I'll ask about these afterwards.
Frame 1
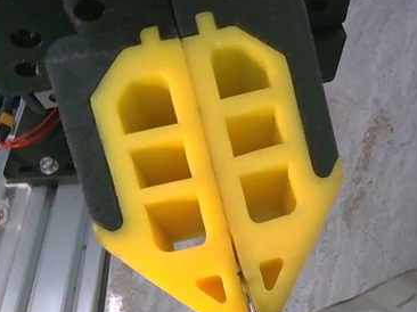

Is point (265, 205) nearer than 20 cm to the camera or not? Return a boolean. True
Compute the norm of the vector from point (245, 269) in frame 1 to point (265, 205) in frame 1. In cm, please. 1.7
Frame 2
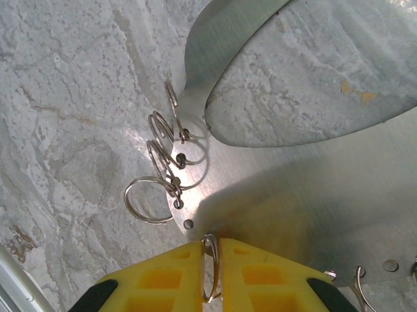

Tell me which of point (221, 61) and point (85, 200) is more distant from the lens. point (85, 200)
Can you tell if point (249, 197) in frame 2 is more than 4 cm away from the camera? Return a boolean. True
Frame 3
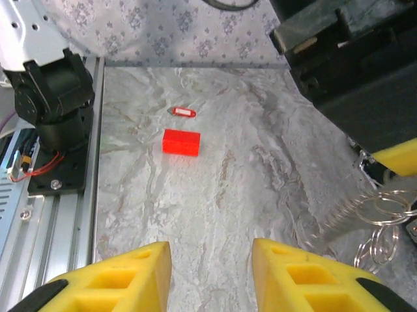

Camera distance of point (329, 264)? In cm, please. 7.0
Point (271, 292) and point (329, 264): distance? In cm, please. 1.8
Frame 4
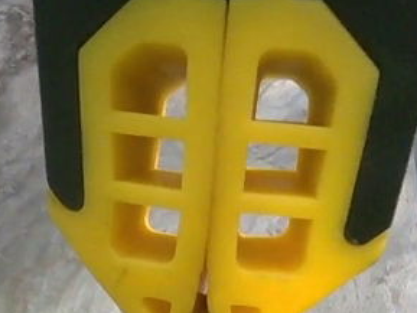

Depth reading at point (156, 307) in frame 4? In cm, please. 9.3
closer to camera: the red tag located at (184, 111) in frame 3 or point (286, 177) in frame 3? point (286, 177) in frame 3
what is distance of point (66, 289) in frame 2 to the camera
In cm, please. 12.7
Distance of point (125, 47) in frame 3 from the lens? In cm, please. 62.7
